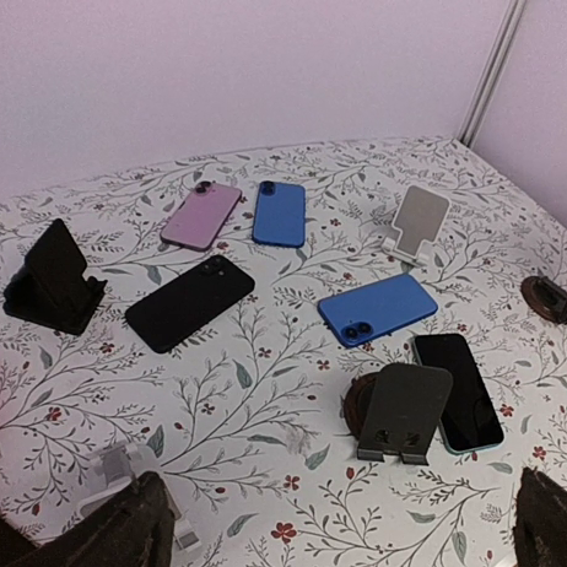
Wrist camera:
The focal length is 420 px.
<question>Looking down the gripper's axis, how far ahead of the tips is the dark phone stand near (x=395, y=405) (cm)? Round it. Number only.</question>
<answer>21</answer>
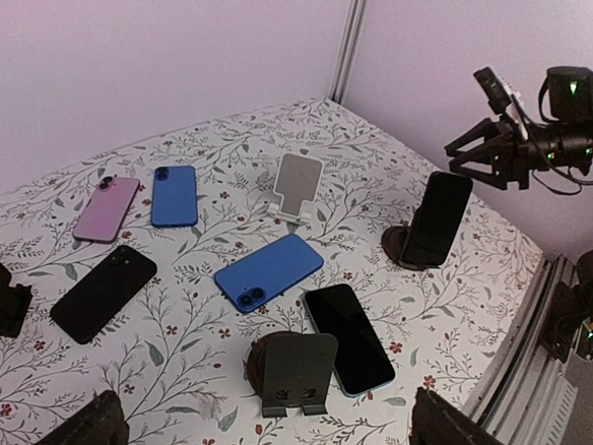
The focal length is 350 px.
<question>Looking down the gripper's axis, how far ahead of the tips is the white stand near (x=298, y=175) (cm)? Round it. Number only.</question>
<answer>44</answer>
